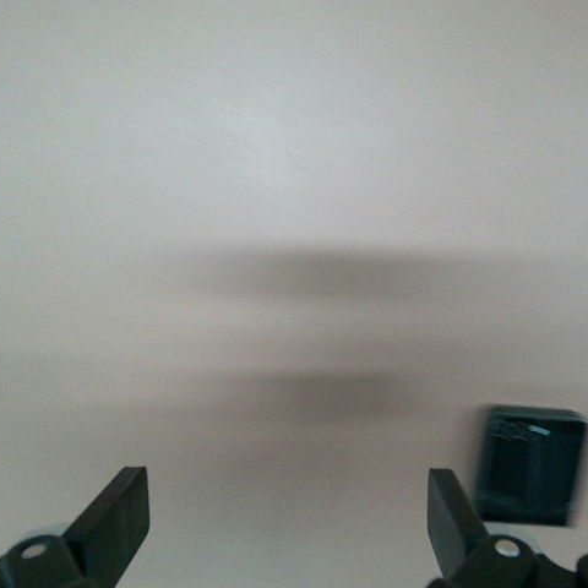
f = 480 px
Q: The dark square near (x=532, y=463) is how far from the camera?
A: 31.7 cm
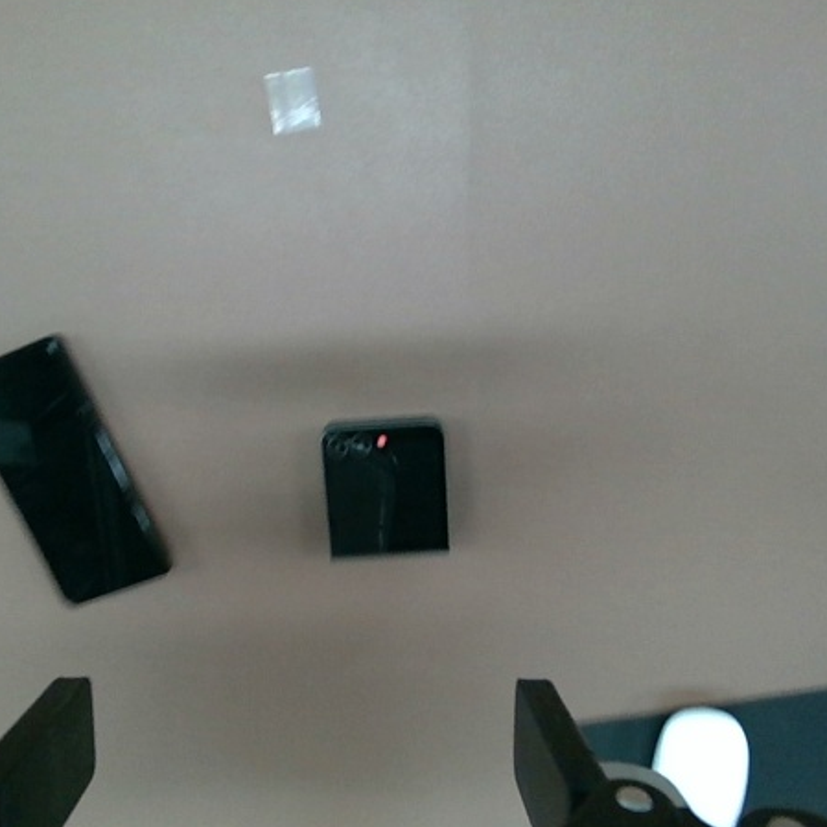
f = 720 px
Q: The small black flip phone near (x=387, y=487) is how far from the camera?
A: 41.6 cm
